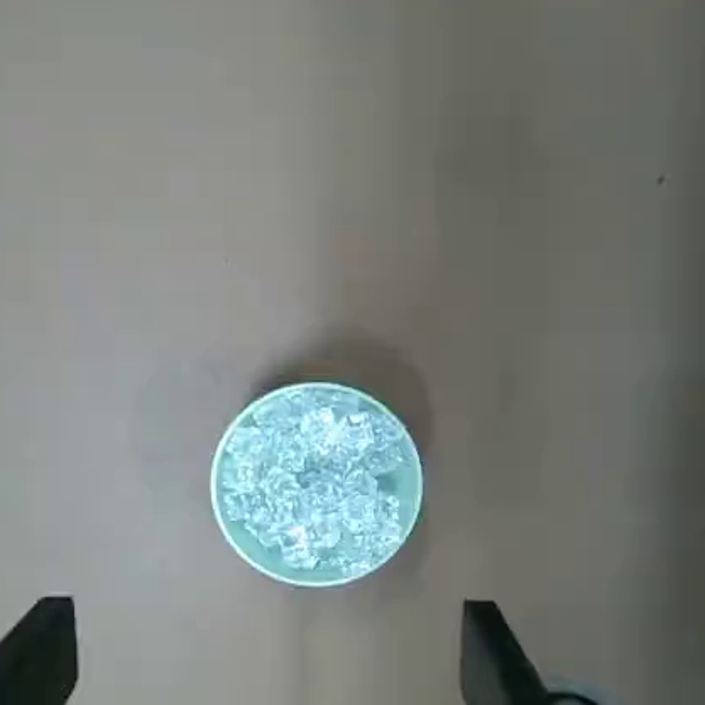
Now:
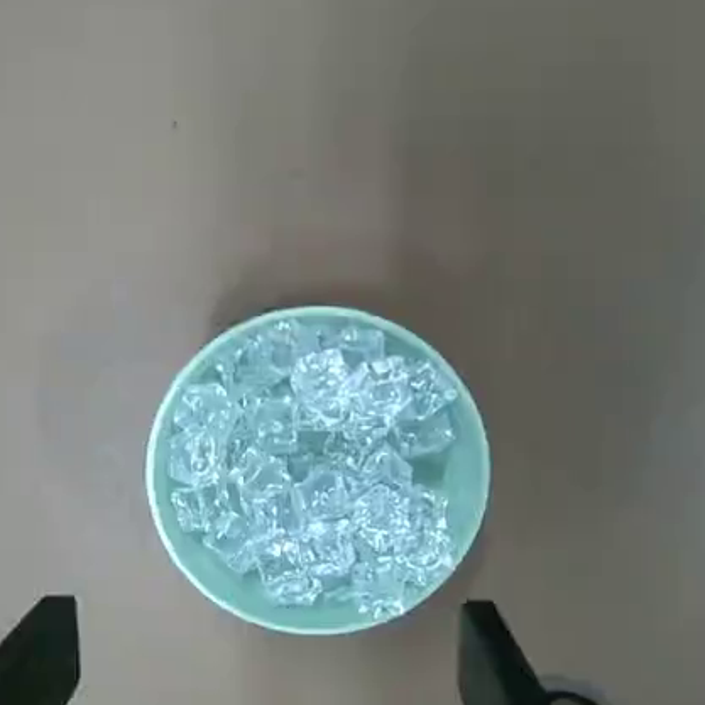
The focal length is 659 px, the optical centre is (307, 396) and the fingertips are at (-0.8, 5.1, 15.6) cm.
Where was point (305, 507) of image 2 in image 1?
[308, 505]
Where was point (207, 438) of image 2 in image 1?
[247, 461]
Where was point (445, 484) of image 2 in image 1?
[397, 491]
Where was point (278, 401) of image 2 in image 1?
[291, 438]
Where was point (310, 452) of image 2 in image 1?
[312, 470]
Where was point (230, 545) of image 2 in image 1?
[262, 528]
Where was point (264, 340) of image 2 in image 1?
[284, 402]
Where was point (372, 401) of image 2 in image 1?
[350, 440]
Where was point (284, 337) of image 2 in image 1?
[297, 400]
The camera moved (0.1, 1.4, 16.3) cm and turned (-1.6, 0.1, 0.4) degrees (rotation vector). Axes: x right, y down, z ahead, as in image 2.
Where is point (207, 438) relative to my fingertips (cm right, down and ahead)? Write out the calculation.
In image 1: (247, 461)
Lens distortion: small
With the camera's turn undone = (247, 461) rotated by (1.6, -0.1, -0.4) degrees = (246, 443)
Parallax in x = 246 - 207 = 39 px
Pixels from centre = 246 - 307 = -61 px
Depth = (focal length × move right - pixels from centre × move ahead) / parallax = (659 × 0.1 - (-61) × 16.3) / 39 = (65.9 - (-994.3)) / 39 = 1060.2 / 39 = 27.2 cm
Right of the camera = (x - centre x) × depth / focal length = (207 - 307) × 27.2 / 659 = -4.1 cm
Down from the camera = (y - centre y) × depth / focal length = (438 - 396) × 27.2 / 659 = 1.7 cm
From the fingertips = (right, down, depth) - fingertips = (-4.1, 1.7, 27.2) - (-0.8, 5.1, 15.6) = (-3.3, -3.4, 11.6) cm
Between the fingers? no
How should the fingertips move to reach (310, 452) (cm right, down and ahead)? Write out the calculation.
In image 1: (312, 470)
Lens distortion: small
With the camera's turn undone = (312, 470) rotated by (1.6, -0.1, -0.4) degrees = (311, 451)
Parallax in x = 311 - 310 = 1 px, too small to triangulate
Depth by eye ≈ 27.4 cm
Right of the camera = (x - centre x) × depth / focal length = (310 - 307) × 27.4 / 659 = 0.1 cm
Down from the camera = (y - centre y) × depth / focal length = (452 - 396) × 27.4 / 659 = 2.3 cm
From the fingertips = (right, down, depth) - fingertips = (0.1, 2.3, 27.4) - (-0.8, 5.1, 15.6) = (0.9, -2.8, 11.8) cm
Between the fingers? no
